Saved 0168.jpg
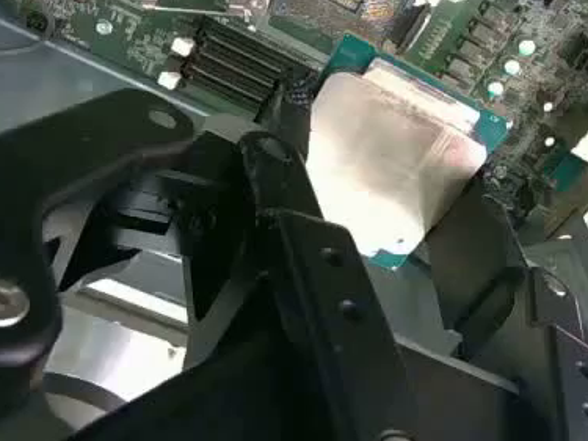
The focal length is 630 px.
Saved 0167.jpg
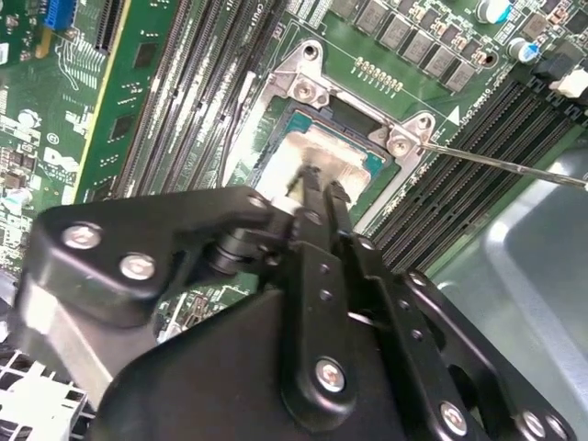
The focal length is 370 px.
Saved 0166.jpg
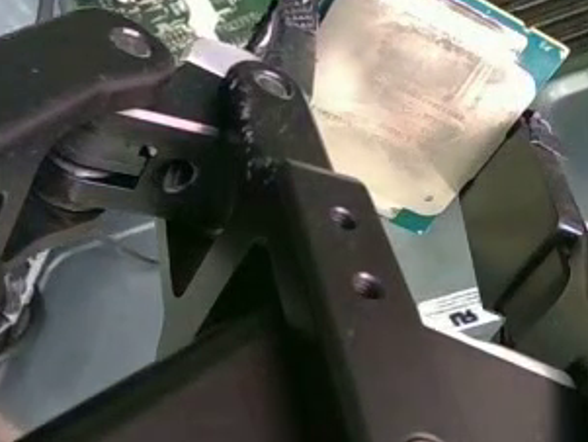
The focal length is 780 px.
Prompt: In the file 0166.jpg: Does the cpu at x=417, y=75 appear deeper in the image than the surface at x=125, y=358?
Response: No

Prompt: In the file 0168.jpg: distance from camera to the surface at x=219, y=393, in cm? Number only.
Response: 7.1

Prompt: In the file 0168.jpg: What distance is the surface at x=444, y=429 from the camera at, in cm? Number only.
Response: 7.7

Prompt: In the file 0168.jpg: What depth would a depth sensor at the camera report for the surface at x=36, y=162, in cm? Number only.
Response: 8.3

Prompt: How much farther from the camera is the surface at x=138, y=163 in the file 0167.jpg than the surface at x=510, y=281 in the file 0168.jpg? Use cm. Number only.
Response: 4.7

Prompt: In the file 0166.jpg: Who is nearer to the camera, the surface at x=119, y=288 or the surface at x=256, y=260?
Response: surface at x=256, y=260

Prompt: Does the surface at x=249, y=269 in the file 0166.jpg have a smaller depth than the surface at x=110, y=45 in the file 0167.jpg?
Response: Yes

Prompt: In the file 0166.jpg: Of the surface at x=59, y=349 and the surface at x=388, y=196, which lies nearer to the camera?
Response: surface at x=388, y=196

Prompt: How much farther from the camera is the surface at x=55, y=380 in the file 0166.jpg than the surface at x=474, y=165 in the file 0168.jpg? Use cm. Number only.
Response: 18.2

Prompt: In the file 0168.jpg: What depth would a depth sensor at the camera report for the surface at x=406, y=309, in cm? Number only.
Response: 30.2

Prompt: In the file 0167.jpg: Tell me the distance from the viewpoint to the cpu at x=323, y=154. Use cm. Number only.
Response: 15.6

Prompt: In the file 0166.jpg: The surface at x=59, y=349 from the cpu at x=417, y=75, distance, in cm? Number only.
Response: 24.8

